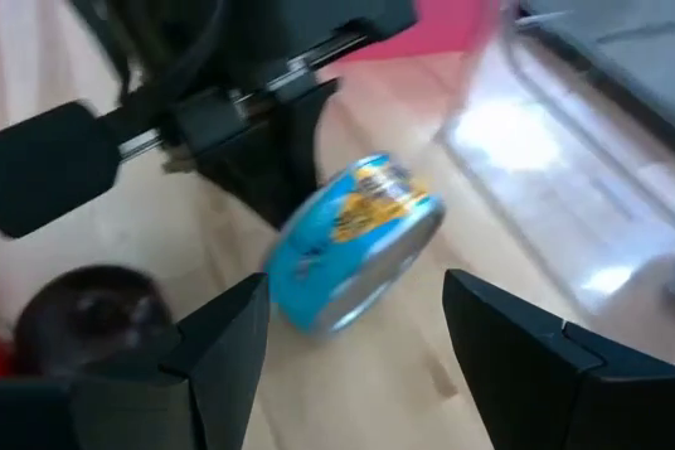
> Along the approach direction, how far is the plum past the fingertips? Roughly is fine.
approximately 0.03 metres
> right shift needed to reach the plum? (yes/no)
no
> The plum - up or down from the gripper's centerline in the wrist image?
down
